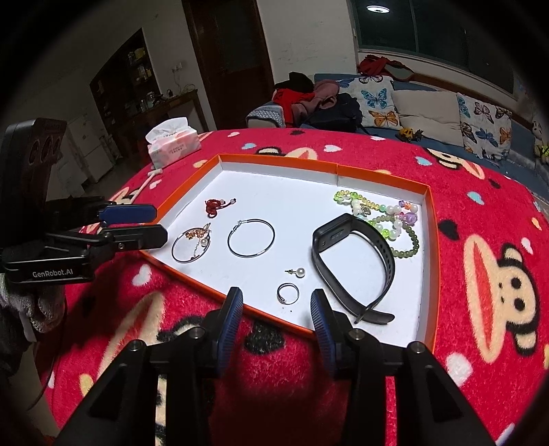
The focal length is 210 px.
[request] i need the depth for the spot at pixel 132,137
[reply] 201.8 centimetres
[request] i need the depth for the spot at pixel 317,287
[reply] 16.9 centimetres
[request] What distance separates the spot at pixel 434,171 from the camera?
[reply] 25.3 centimetres
[request] I want to know how far the spot at pixel 273,374 is from the camera.
[reply] 12.8 centimetres
[request] Which object, the spot at pixel 373,157 or the spot at pixel 310,226, has more distance to the camera?
[reply] the spot at pixel 373,157
